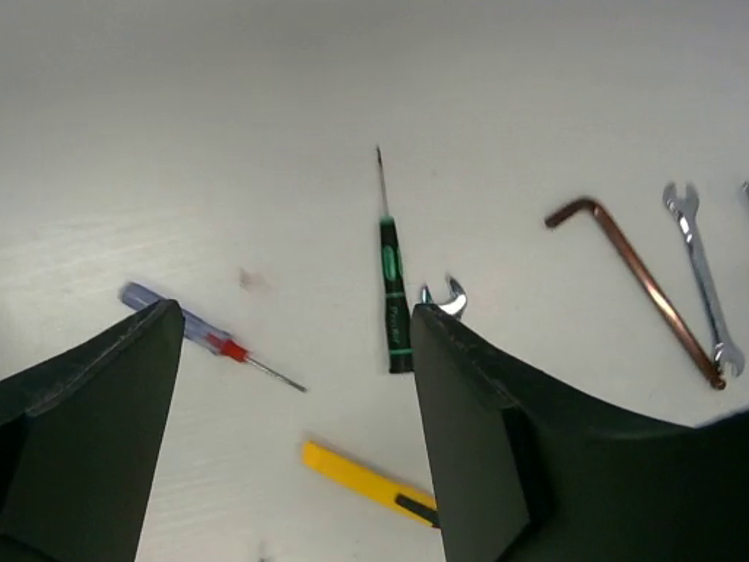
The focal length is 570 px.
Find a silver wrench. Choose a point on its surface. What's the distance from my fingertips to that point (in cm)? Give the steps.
Where the fingertips would meet: pixel (293, 313), depth: about 14.9 cm
Silver wrench: pixel (682, 209), depth: about 38.5 cm
Forward = object depth - fingertip depth = 38.5 - 14.9 = 23.6 cm
Right of the fingertips: about 25.6 cm
Down from the fingertips: about -4.4 cm
Distance = sqrt(forward^2 + right^2 + down^2) = sqrt(23.6^2 + 25.6^2 + (-4.4)^2) = 35.1 cm
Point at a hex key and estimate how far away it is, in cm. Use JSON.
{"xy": [586, 203], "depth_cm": 37.7}
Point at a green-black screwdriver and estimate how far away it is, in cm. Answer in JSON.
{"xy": [397, 308], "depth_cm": 34.7}
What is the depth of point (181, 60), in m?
0.37
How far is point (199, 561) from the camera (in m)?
0.33
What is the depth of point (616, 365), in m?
0.37
